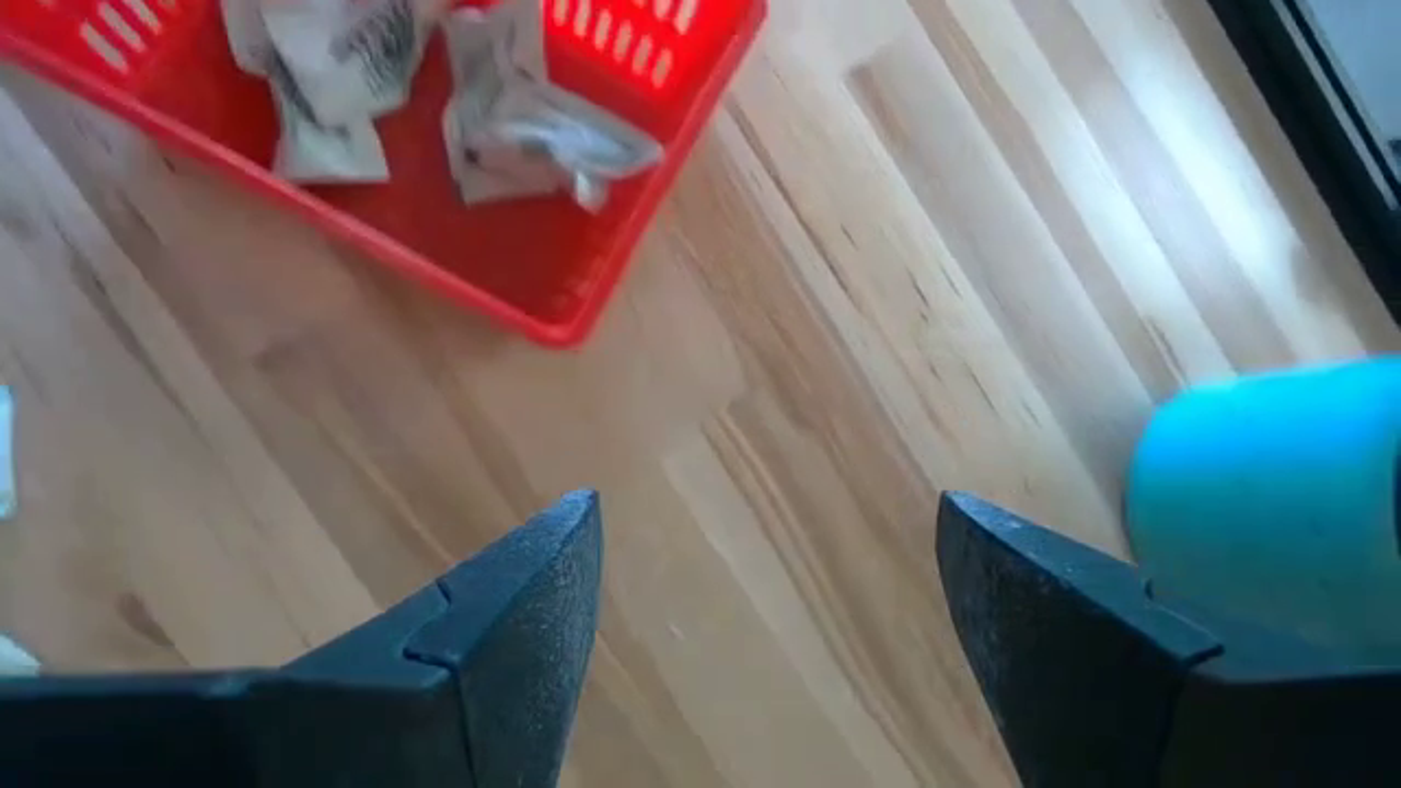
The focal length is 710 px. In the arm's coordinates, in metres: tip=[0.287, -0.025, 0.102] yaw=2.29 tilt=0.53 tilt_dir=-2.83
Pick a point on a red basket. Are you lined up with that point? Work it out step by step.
Red basket: pixel (522, 259)
Spot straight below the gripper: (659, 502)
Gap right in the picture: about -0.045 m
Gap up in the picture: about 0.073 m
Picture right, in the arm's axes = (cos(yaw), sin(yaw)) = (cos(2.29), sin(2.29)) = (-0.659, 0.752)
Picture up, in the arm's axes = (-sin(yaw), cos(yaw)) = (-0.752, -0.659)
Move = gap right * picture right + gap up * picture up = -0.045 * (-0.659, 0.752) + 0.073 * (-0.752, -0.659) = (-0.025, -0.082) m
Goal = tip + move = (0.287, -0.025) + (-0.025, -0.082) = (0.262, -0.107) m
Distance to move = sqrt((-0.025)^2 + (-0.082)^2) = 0.086 m
Lined up (within 0.02 m)? 0.086 >= 0.02, so no
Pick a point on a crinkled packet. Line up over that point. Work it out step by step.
Crinkled packet: pixel (537, 143)
Spot straight below the gripper: (659, 502)
Gap right in the picture: about -0.041 m
Gap up in the picture: about 0.098 m
Picture right, in the arm's axes = (cos(yaw), sin(yaw)) = (cos(2.29), sin(2.29)) = (-0.659, 0.752)
Picture up, in the arm's axes = (-sin(yaw), cos(yaw)) = (-0.752, -0.659)
Move = gap right * picture right + gap up * picture up = -0.041 * (-0.659, 0.752) + 0.098 * (-0.752, -0.659) = (-0.047, -0.095) m
Goal = tip + move = (0.287, -0.025) + (-0.047, -0.095) = (0.240, -0.120) m
Distance to move = sqrt((-0.047)^2 + (-0.095)^2) = 0.106 m
Lined up before moving (within 0.02 m)? 0.106 >= 0.02, so no
